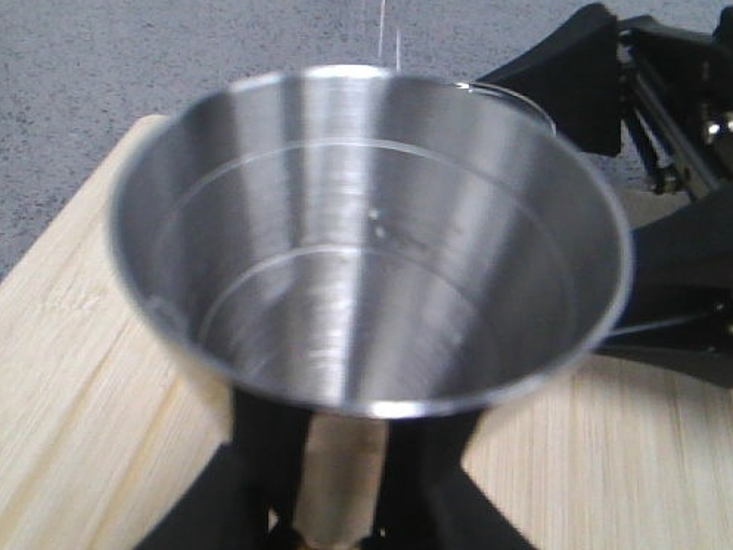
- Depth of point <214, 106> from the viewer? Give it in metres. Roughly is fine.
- ~0.07 meters
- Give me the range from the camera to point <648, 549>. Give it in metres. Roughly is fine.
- ~0.19 meters
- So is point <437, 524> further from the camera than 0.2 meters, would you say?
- No
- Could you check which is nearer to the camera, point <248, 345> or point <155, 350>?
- Point <248, 345>
